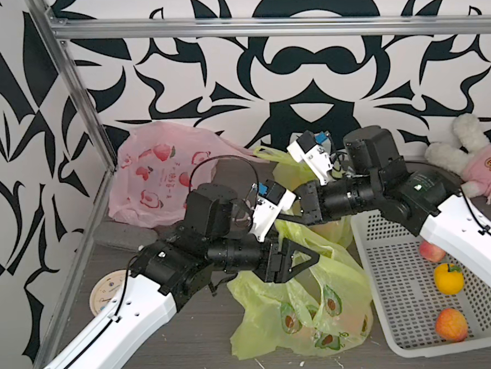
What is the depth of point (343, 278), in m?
0.734
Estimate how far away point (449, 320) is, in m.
0.849
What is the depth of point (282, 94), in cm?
110.5
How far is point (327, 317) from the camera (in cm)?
70.8
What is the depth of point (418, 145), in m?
1.240
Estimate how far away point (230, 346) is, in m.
0.823
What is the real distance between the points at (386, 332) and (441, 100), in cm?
66.4
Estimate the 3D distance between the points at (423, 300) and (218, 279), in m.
0.516
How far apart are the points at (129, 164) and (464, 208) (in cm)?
85.5
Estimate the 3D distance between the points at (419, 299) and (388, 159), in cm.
48.9
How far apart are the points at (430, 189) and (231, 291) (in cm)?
39.6
